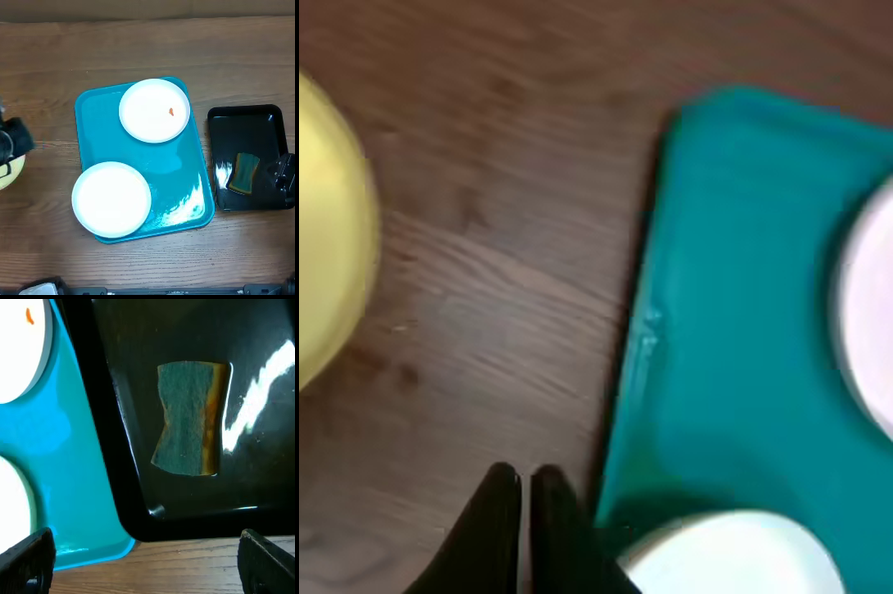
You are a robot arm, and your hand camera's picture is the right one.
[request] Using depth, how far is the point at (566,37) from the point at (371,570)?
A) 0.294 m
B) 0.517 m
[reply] A
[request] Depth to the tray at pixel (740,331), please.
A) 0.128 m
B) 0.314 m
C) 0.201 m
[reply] B
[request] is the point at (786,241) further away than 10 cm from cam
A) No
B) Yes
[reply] B
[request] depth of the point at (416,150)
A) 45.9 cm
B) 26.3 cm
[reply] B
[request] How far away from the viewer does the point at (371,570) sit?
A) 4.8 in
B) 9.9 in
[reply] B
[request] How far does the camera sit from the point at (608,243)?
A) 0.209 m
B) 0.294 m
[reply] B
